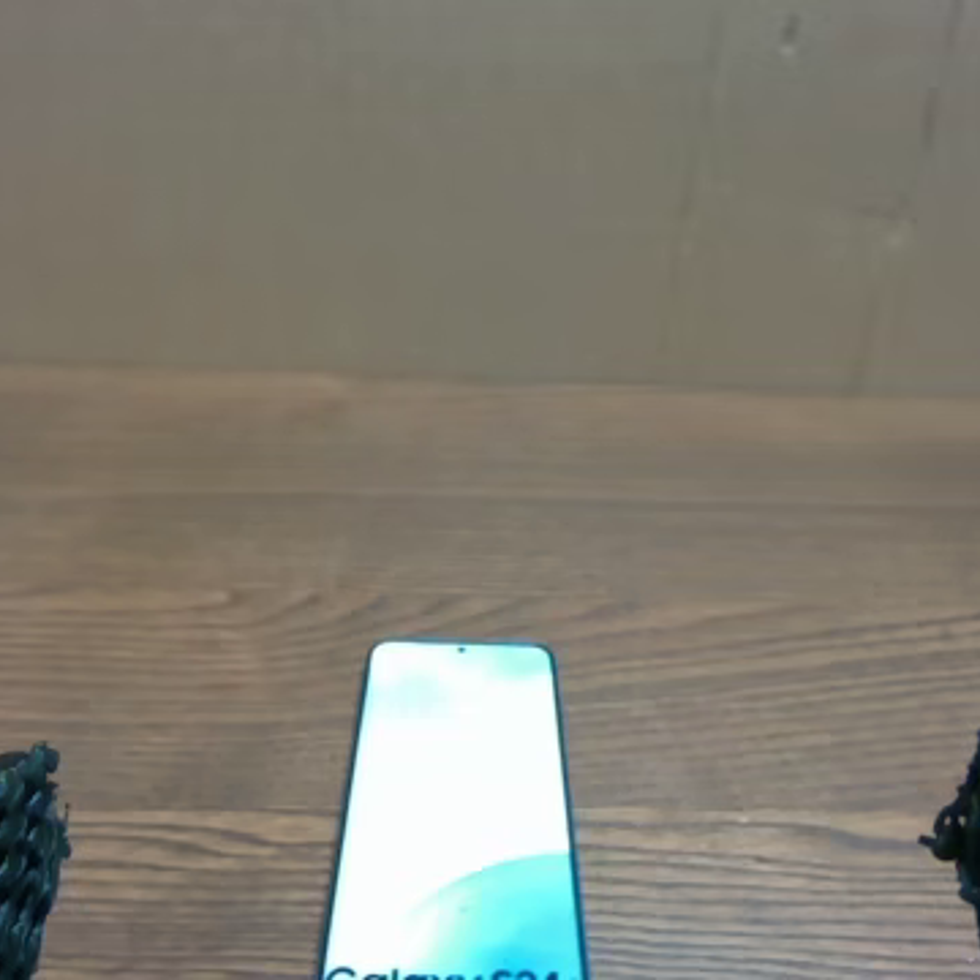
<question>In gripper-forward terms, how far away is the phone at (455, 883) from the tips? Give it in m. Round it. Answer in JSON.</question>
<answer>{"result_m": 0.11}</answer>
